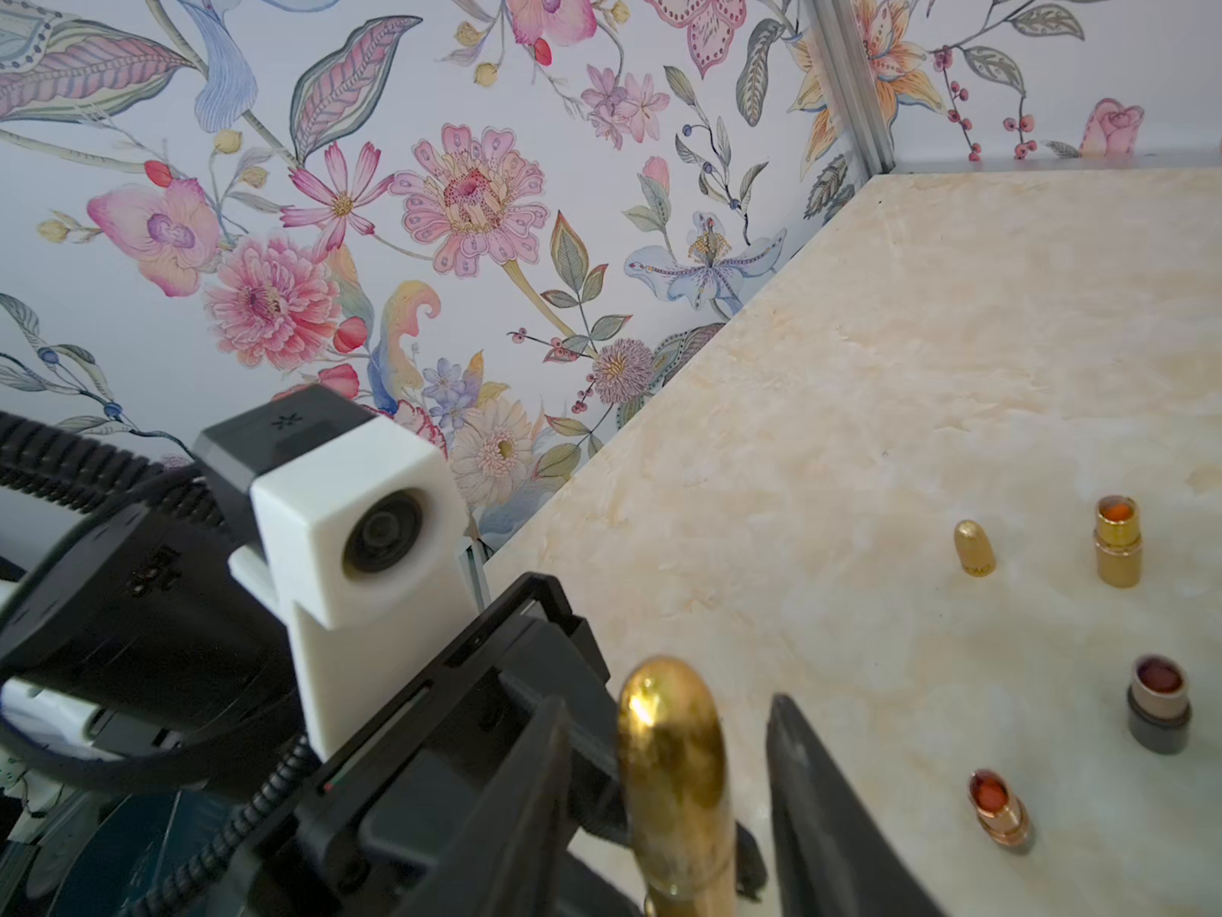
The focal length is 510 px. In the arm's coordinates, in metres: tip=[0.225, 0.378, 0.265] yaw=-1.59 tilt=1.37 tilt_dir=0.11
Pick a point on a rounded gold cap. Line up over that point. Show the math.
Rounded gold cap: pixel (970, 539)
Going straight down, the gripper lands at: (669, 732)
Gap right in the image: about 0.079 m
Gap up in the image: about 0.159 m
Image right, in the arm's axes = (cos(yaw), sin(yaw)) = (cos(-1.59), sin(-1.59)) = (-0.019, -1.000)
Image up, in the arm's axes = (-sin(yaw), cos(yaw)) = (1.000, -0.019)
Move = gap right * image right + gap up * image up = 0.079 * (-0.019, -1.000) + 0.159 * (1.000, -0.019) = (0.157, -0.082) m
Goal = tip + move = (0.225, 0.378) + (0.157, -0.082) = (0.382, 0.296) m
Length of the move = sqrt(0.157^2 + (-0.082)^2) = 0.177 m
Lined up to begin with (within 0.02 m)? 0.177 >= 0.02, so no
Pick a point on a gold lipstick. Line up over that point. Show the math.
Gold lipstick: pixel (1118, 513)
Going straight down, the gripper lands at: (669, 732)
Gap right in the image: about 0.140 m
Gap up in the image: about 0.132 m
Image right, in the arm's axes = (cos(yaw), sin(yaw)) = (cos(-1.59), sin(-1.59)) = (-0.019, -1.000)
Image up, in the arm's axes = (-sin(yaw), cos(yaw)) = (1.000, -0.019)
Move = gap right * image right + gap up * image up = 0.140 * (-0.019, -1.000) + 0.132 * (1.000, -0.019) = (0.129, -0.143) m
Goal = tip + move = (0.225, 0.378) + (0.129, -0.143) = (0.354, 0.235) m
Length of the move = sqrt(0.129^2 + (-0.143)^2) = 0.193 m
Lined up to begin with (within 0.02 m)? 0.193 >= 0.02, so no
